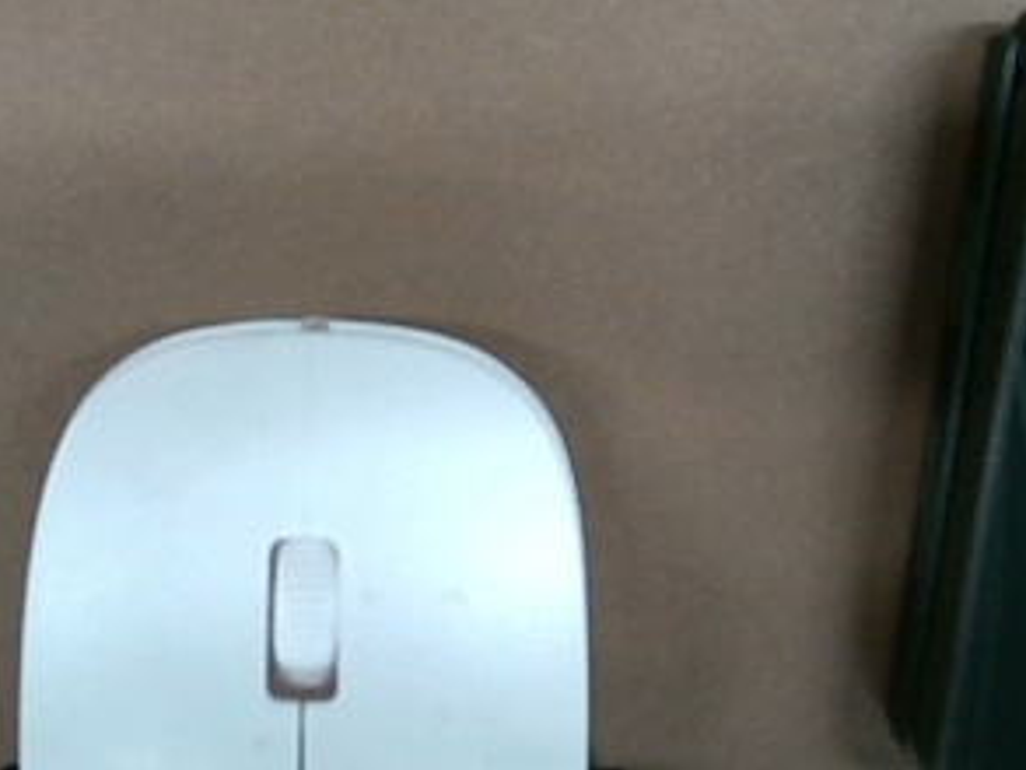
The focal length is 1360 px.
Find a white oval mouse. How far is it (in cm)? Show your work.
Location: (302, 642)
Edge pixels: (22, 757), (586, 757)
Size in the image = 586 - 22 = 564 px
Real size: about 5.7 cm
Depth = focal length * real size / size in the image = 1360 * 5.7 / 564 = 13.7 cm
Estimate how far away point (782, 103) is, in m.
0.139
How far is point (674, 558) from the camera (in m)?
0.149
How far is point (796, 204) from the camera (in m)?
0.141
